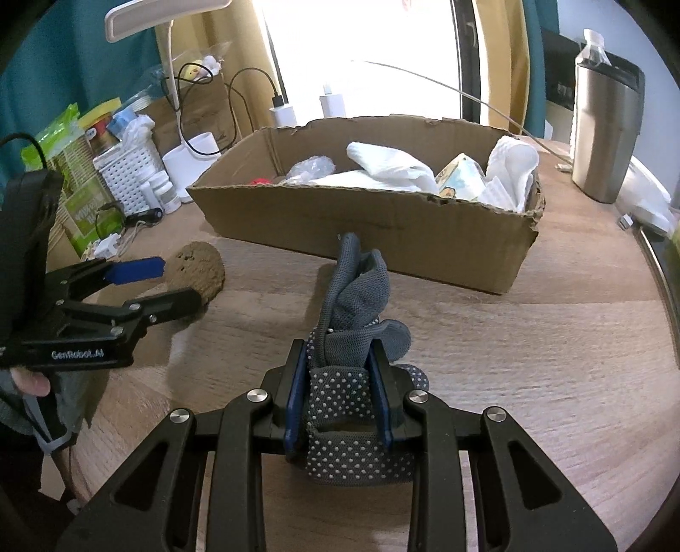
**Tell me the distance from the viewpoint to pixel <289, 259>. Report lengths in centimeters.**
20.3 cm.

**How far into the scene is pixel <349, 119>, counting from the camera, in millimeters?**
Pixel <349, 119> sits about 215 mm away.

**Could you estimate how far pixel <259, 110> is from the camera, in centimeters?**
Approximately 44.6 cm.

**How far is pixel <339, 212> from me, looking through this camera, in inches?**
Estimated at 5.7 in.

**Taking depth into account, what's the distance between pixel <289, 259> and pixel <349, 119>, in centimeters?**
About 14.4 cm, straight-line.

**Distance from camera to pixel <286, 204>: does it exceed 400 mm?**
no

